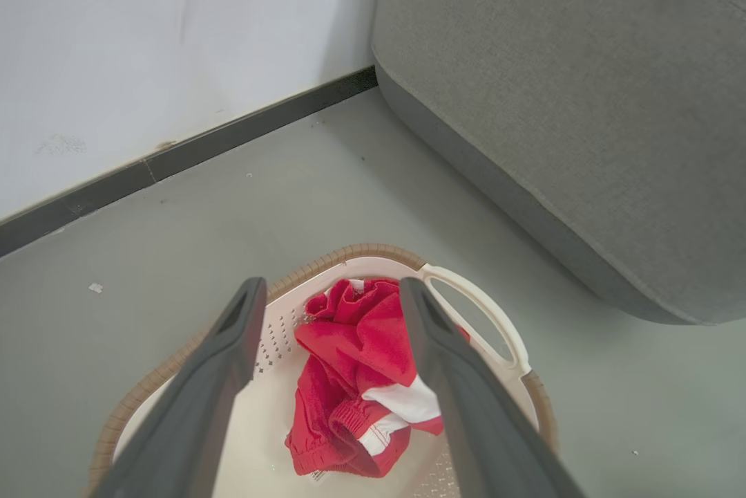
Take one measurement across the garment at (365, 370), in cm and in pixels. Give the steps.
Real size: about 16.1 cm
Edges: (363, 474), (368, 280)
Apparent size = sqrt((368 - 363)^2 + (474 - 280)^2) = 194 px
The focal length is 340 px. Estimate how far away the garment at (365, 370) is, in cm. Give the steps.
Distance = focal length * real size / apparent size = 340 * 16.1 / 194 = 28.2 cm
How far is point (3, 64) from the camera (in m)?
0.280
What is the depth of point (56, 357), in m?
0.364
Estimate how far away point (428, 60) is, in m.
0.419
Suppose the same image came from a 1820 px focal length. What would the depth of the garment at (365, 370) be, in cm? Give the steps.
Distance = focal length * real size / apparent size = 1820 * 16.1 / 194 = 151.0 cm
